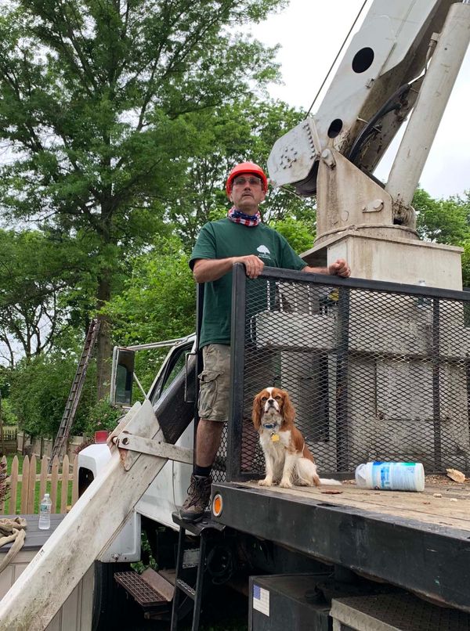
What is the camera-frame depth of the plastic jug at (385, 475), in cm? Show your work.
Opposite edges: (354, 474), (424, 477)
True span across the view ≈ 30.2 cm
Apparent span = √((424 − 354)² + (477 − 474)²) = 70 px
Focal length ≈ 610 px
Depth = focal length × true span ÷ apparent span = 610 × 30.2 ÷ 70 = 263.2 cm
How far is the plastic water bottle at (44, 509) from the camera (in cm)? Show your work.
Opposite edges: (46, 493), (44, 530)
True span across the view ≈ 27.0 cm
Apparent span = √((46 − 44)² + (530 − 493)²) = 37 px
Depth = focal length × true span ÷ apparent span = 610 × 27.0 ÷ 37 = 445.1 cm
